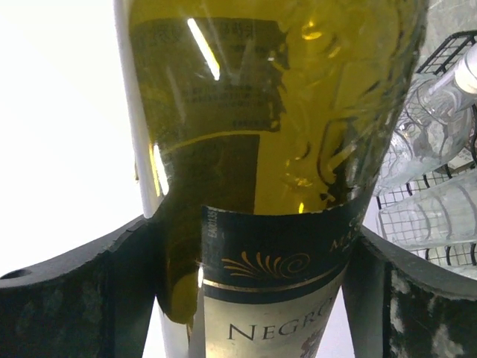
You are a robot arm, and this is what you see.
Question: Are the gripper fingertips closer than 2 in to the wine bottle near [266, 81]?
Answer: No

